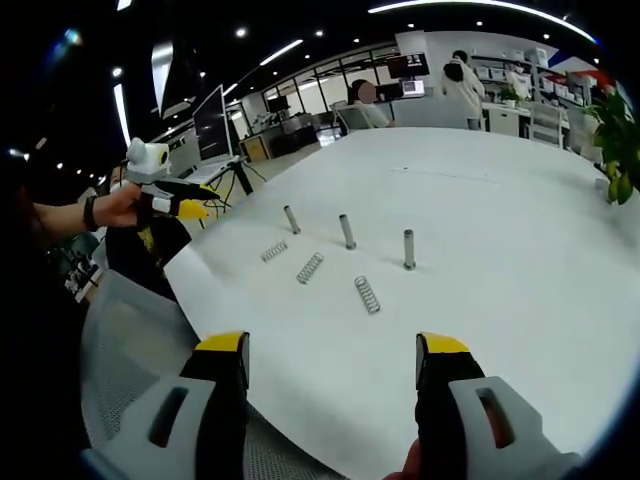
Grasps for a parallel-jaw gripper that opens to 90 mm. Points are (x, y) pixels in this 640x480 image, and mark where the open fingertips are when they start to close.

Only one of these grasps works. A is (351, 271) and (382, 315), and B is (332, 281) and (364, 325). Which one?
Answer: A

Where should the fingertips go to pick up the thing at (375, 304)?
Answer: [[354, 270], [378, 316]]

